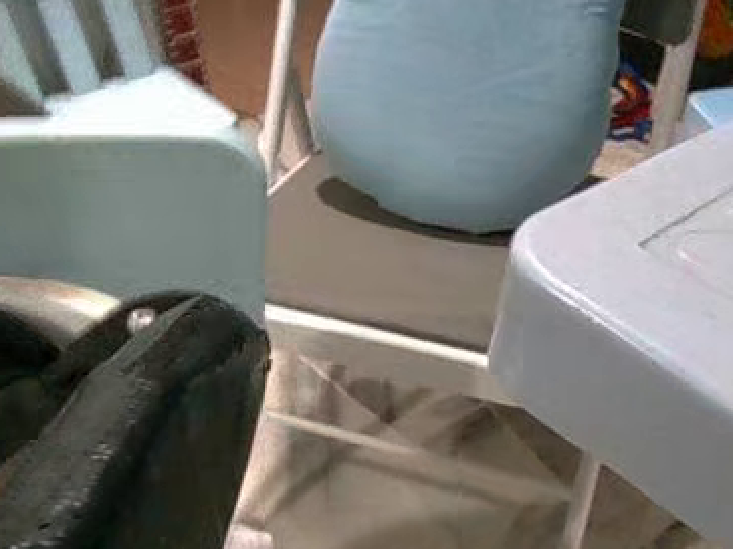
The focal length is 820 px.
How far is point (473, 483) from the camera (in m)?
1.093
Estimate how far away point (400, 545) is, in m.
1.019
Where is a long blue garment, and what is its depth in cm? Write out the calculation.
Location: (465, 65)
Opposite edges: (335, 1), (615, 53)
Apparent span = √((615 − 335)² + (53 − 1)²) = 285 px
Real span ≈ 27.8 cm
Distance from the camera = focal length × real span / apparent span = 820 × 27.8 / 285 = 80.0 cm
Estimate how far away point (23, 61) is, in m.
1.217
